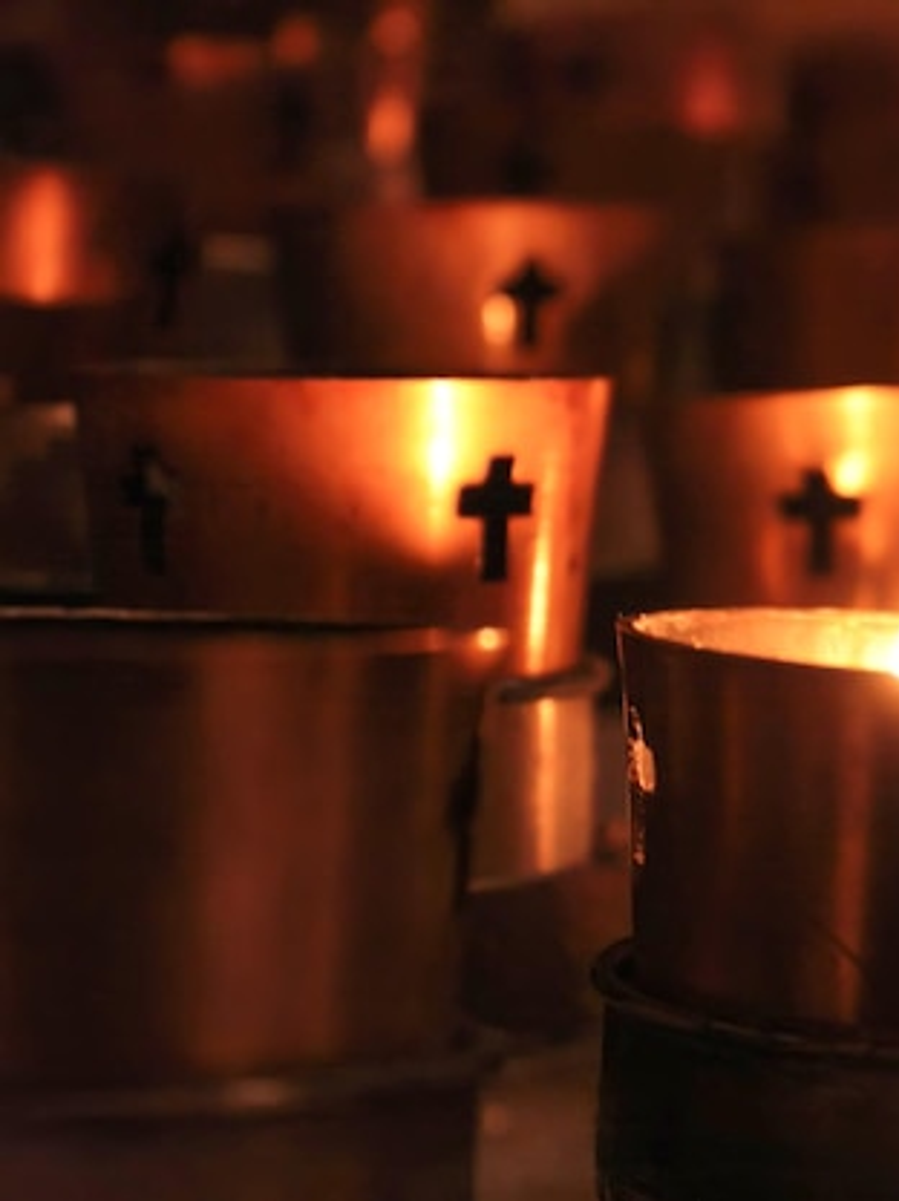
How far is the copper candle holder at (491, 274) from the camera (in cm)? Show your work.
Edge pixels: (278, 284), (652, 284)
True size ≈ 5.0 cm
Apparent size = 652 - 278 = 374 px
Focal length ≈ 4670 px
Depth = focal length · true size / apparent size = 4670 · 5.0 / 374 = 62.4 cm
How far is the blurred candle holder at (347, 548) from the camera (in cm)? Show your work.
Edge pixels: (97, 591), (587, 591)
True size ≈ 5.4 cm
Apparent size = 587 - 97 = 490 px
Depth = focal length · true size / apparent size = 4670 · 5.4 / 490 = 51.5 cm
